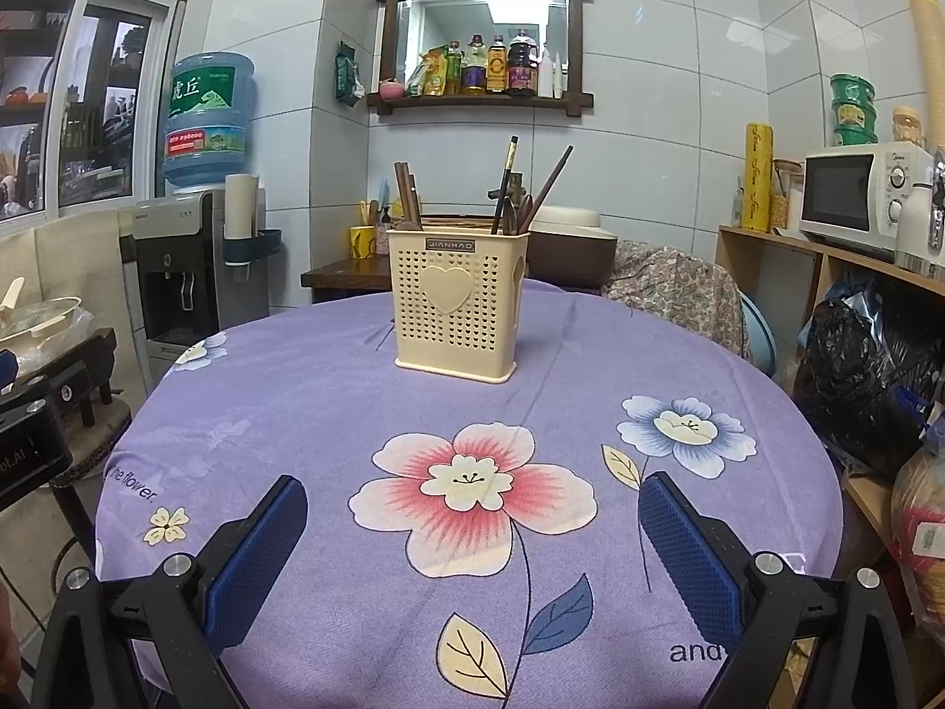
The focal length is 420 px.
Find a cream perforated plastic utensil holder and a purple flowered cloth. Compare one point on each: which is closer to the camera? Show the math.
Cream perforated plastic utensil holder: pixel (455, 281), depth ≈ 41.3 cm
Purple flowered cloth: pixel (470, 603), depth ≈ 18.9 cm
Depths: 18.9 < 41.3
Answer: purple flowered cloth
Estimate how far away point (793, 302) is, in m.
1.020
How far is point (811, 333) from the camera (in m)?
0.663
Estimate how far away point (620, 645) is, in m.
0.158
